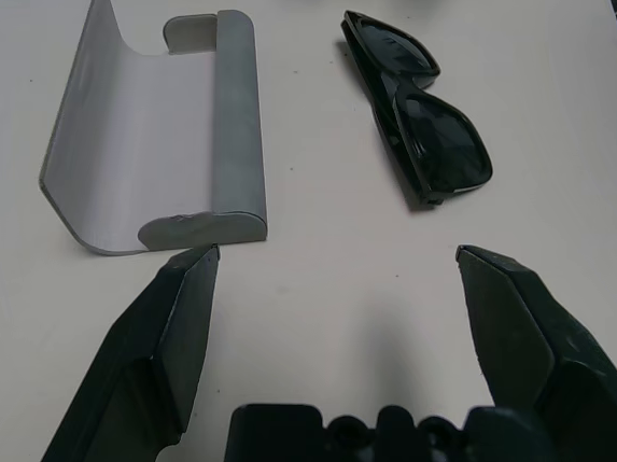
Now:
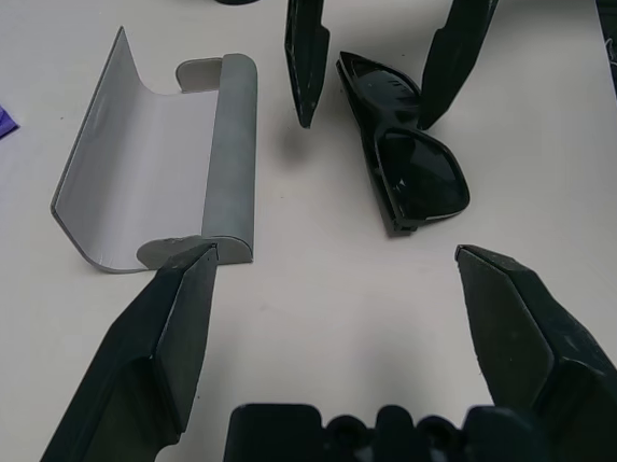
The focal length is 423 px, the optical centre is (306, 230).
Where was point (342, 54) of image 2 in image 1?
[349, 13]
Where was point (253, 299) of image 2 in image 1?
[271, 281]
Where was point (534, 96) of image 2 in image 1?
[549, 62]
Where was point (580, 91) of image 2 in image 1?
[595, 57]
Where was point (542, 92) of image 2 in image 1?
[556, 58]
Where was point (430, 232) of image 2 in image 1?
[455, 205]
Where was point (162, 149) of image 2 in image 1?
[152, 115]
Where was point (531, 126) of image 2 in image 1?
[548, 94]
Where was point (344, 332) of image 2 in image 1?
[372, 313]
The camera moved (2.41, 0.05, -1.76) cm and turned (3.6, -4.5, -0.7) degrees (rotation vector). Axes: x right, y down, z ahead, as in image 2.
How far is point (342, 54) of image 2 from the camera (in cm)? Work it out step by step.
Same point in image 1: (349, 13)
Lens distortion: small
With the camera's turn undone = (349, 13) rotated by (-3.6, 4.5, 0.7) degrees = (384, 44)
Shift in x = 384 - 342 = 42 px
Pixels from centre = 384 - 306 = 78 px
Depth = (focal length × move right - pixels from centre × move ahead) / shift = (423 × 2.41 - 78 × (-1.76)) / 42 = (1019.43 - (-137.28)) / 42 = 1156.71 / 42 = 27.5 cm
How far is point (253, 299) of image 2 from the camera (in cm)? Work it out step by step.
Same point in image 1: (271, 281)
Lens distortion: small
With the camera's turn undone = (271, 281) rotated by (-3.6, 4.5, 0.7) degrees = (303, 308)
Shift in x = 303 - 253 = 50 px
Pixels from centre = 303 - 306 = -3 px
Depth = (focal length × move right - pixels from centre × move ahead) / shift = (423 × 2.41 - (-3) × (-1.76)) / 50 = (1019.43 - 5.28) / 50 = 1014.15 / 50 = 20.3 cm
